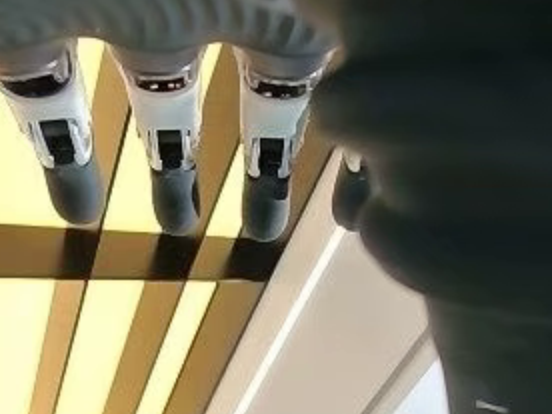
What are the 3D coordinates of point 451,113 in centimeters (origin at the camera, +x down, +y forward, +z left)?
(-0.8, 6.2, -1.6)

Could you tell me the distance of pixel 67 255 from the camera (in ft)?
3.033

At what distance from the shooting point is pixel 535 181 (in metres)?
0.059

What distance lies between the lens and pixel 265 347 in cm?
103.7

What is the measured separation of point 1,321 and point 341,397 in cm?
53.8

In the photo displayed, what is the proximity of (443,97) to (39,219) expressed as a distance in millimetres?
891

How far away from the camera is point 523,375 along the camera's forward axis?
65 millimetres

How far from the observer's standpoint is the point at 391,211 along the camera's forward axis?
0.231ft

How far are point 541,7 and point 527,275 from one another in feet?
0.073

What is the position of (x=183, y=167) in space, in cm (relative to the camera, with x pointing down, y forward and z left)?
(-1.0, 17.1, 2.5)

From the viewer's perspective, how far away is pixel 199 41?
10.4 cm

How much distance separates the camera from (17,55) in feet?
0.345

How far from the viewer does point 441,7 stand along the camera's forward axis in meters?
0.061

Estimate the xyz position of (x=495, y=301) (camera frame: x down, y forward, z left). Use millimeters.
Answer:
(9, 63, -21)

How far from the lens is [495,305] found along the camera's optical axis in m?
0.063
